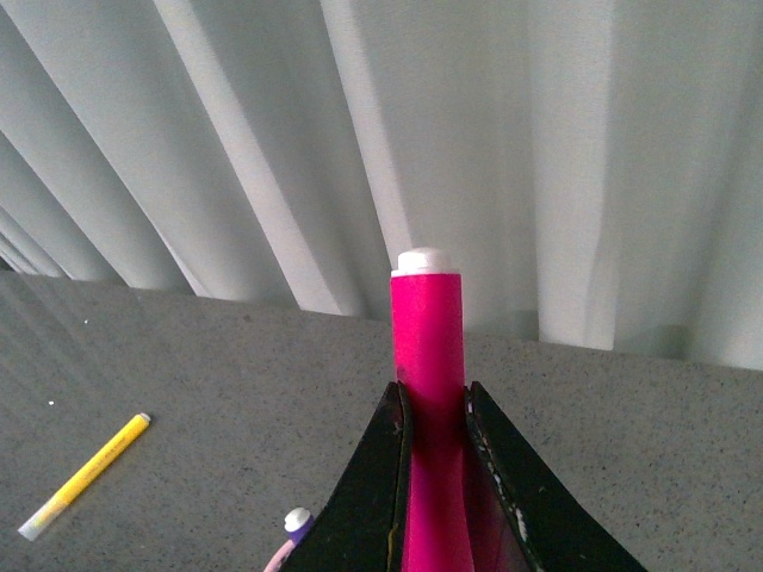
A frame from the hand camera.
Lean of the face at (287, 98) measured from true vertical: 1 degree
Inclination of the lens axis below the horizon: 38 degrees
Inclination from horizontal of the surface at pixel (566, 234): 86 degrees
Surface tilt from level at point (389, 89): 87 degrees
